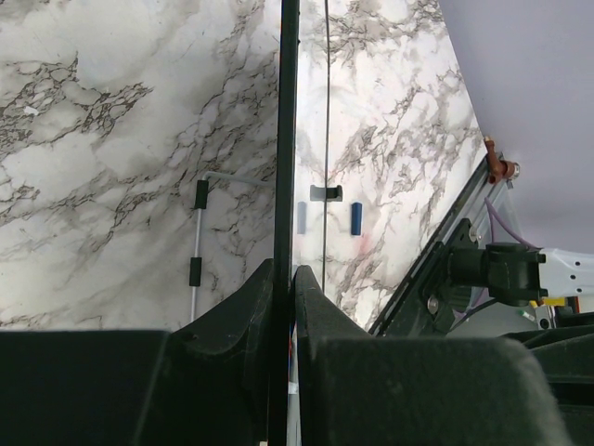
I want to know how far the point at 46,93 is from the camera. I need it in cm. 26.2 centimeters
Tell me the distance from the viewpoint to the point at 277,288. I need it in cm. 11.2 centimeters
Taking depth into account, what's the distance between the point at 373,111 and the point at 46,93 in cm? 38.1 centimeters
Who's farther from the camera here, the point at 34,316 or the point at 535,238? The point at 535,238
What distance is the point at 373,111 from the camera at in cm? 50.4 centimeters
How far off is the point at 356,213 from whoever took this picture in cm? 46.9 centimeters
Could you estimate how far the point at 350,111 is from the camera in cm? 47.4 centimeters
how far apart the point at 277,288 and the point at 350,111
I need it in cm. 40.6 centimeters
